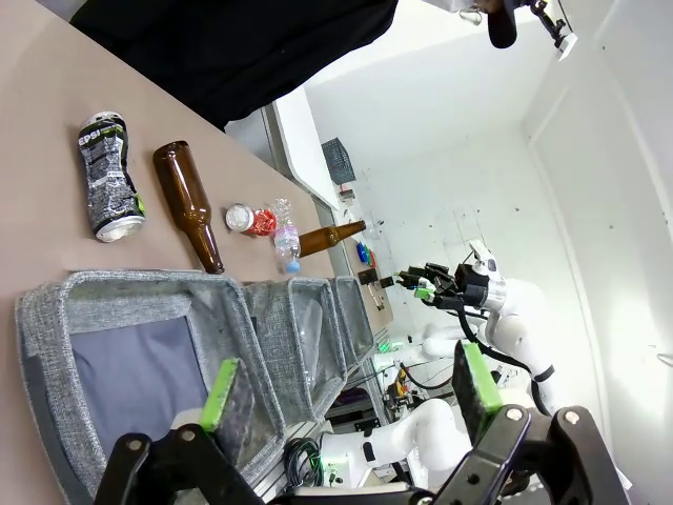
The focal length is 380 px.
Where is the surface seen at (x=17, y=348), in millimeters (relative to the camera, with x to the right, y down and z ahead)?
(-251, 71, 217)

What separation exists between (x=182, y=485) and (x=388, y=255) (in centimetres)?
363.0

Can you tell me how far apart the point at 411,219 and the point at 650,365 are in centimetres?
256.6

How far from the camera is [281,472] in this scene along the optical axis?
79.5 centimetres

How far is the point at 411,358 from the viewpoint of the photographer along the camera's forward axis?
7.089ft

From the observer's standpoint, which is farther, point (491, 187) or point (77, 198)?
point (491, 187)

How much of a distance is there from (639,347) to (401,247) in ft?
7.841

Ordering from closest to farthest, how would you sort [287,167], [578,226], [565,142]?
[287,167], [565,142], [578,226]

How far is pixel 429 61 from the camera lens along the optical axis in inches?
84.89

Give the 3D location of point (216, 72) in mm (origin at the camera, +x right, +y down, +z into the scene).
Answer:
(-220, -338, 613)

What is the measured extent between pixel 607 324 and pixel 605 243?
850mm

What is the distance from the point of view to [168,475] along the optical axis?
0.294 ft

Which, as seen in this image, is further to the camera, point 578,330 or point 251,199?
point 578,330

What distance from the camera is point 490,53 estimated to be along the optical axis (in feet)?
6.923

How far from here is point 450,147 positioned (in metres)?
3.554

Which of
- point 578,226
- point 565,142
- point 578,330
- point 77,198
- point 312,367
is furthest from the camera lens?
point 578,330

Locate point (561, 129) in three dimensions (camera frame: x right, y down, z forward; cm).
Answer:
(179.9, -103.3, 258.4)

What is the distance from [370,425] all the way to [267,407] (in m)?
1.832

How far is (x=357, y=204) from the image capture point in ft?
8.969

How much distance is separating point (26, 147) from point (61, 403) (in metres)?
0.240

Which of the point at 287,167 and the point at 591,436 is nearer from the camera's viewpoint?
the point at 591,436

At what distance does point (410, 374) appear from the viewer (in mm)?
2499

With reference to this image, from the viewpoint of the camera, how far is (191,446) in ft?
0.310
